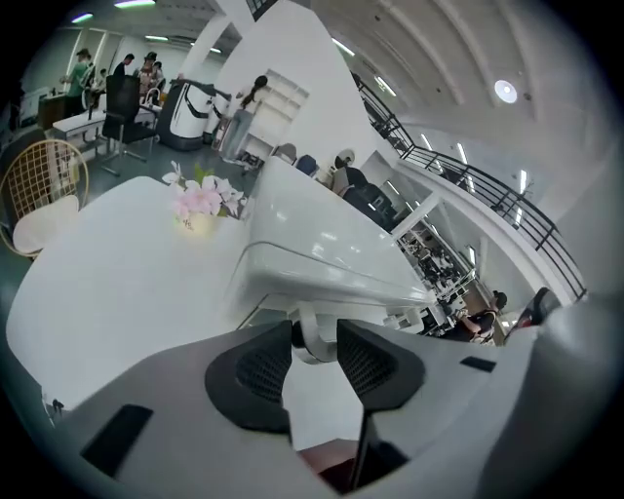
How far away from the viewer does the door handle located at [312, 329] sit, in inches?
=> ~3.8 inches
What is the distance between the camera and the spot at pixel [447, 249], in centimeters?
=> ~271.6 centimeters
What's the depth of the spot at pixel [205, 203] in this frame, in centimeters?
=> ~24.2 centimeters
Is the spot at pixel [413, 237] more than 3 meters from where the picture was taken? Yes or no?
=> yes
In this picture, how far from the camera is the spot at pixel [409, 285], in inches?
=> ~8.6 inches
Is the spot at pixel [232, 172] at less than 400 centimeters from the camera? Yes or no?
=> yes
